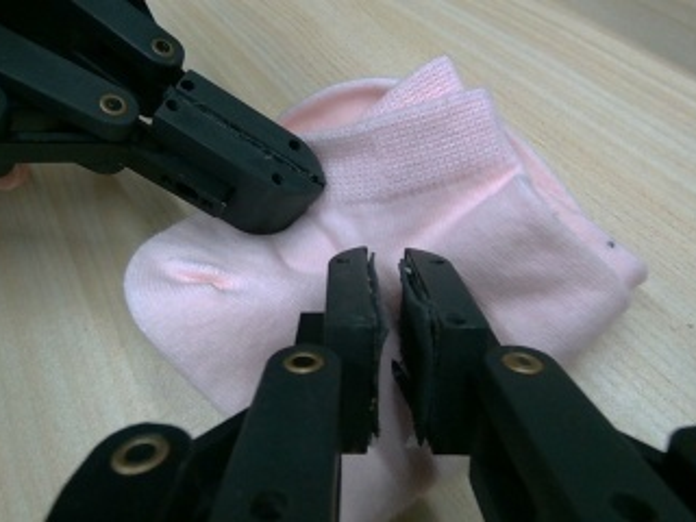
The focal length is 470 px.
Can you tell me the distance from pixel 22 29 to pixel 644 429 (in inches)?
6.32

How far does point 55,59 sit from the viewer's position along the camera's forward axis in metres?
0.091

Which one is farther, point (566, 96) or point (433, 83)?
point (566, 96)

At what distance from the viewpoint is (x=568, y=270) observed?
8.3 centimetres

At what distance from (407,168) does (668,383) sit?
7.5cm

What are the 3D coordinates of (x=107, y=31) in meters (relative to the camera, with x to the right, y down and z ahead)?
(-0.052, -0.049, 0.100)

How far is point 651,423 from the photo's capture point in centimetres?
10.0

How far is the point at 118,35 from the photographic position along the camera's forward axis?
0.100 m

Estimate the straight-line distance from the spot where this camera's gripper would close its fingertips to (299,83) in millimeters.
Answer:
90

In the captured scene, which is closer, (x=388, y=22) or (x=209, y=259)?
(x=209, y=259)

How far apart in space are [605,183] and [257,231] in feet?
0.311

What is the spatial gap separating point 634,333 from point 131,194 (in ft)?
0.483

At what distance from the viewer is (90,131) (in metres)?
0.093

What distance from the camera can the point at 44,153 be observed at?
93mm

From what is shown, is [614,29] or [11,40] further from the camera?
[614,29]

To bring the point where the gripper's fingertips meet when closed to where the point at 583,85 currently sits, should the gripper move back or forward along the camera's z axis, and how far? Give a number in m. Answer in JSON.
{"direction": "forward", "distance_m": 0.034}

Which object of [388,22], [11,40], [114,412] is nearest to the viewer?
[11,40]

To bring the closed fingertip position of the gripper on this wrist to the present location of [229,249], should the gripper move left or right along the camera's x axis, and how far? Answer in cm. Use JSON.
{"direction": "left", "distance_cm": 3.4}

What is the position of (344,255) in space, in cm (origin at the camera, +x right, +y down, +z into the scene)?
(-0.1, -0.1, 9.3)

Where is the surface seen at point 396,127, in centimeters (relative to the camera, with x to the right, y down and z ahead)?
(1.0, -2.7, 9.4)

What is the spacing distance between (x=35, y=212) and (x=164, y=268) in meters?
0.084

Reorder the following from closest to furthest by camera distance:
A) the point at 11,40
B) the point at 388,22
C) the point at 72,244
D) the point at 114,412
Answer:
the point at 11,40, the point at 114,412, the point at 72,244, the point at 388,22

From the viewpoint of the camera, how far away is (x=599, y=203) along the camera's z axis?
0.415 feet

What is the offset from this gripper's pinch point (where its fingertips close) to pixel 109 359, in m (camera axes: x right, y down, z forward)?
(-0.071, 0.020, 0.012)

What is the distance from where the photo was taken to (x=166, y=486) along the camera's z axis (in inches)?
1.95

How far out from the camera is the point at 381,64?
0.164m

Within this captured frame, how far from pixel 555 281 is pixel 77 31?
113 mm
